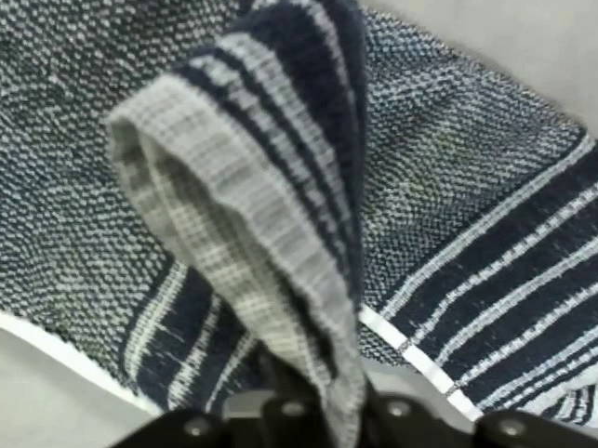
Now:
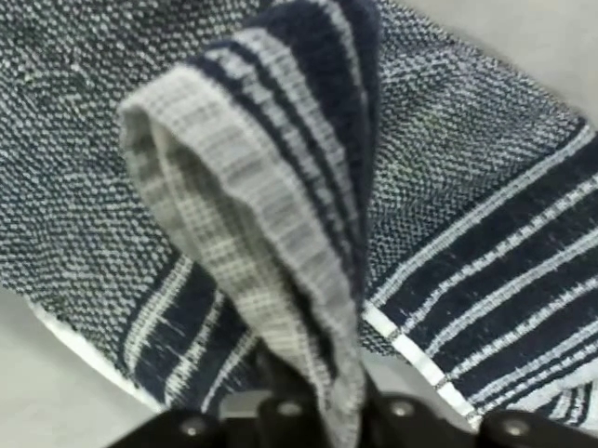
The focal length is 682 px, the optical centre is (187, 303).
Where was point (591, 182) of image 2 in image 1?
[593, 190]
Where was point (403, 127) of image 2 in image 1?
[411, 144]
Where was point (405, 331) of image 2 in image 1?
[415, 342]
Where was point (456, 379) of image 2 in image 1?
[465, 386]
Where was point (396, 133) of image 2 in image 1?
[405, 150]
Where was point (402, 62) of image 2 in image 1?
[407, 79]
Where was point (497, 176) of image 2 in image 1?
[502, 188]
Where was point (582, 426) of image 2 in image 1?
[586, 424]
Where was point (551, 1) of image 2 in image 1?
[548, 13]
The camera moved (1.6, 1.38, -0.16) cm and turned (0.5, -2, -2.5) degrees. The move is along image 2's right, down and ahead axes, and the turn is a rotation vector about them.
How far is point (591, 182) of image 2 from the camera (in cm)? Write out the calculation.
Match in image 1: (593, 190)
Lens distortion: small
Without the rotation = (593, 190) rotated by (-0.5, 2, 2.5) degrees = (630, 212)
Shift in x = 630 - 591 = 39 px
Pixels from centre = 630 - 187 = 443 px
Depth = (focal length * move right - pixels from centre * move ahead) / shift = (682 * 1.6 - 443 * (-0.16)) / 39 = (1091.2 - (-70.88)) / 39 = 1162.08 / 39 = 29.8 cm
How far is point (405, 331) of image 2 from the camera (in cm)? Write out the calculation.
Match in image 1: (415, 342)
Lens distortion: small
Without the rotation = (415, 342) rotated by (-0.5, 2, 2.5) degrees = (440, 359)
Shift in x = 440 - 405 = 35 px
Pixels from centre = 440 - 187 = 253 px
Depth = (focal length * move right - pixels from centre * move ahead) / shift = (682 * 1.6 - 253 * (-0.16)) / 35 = (1091.2 - (-40.48)) / 35 = 1131.68 / 35 = 32.3 cm
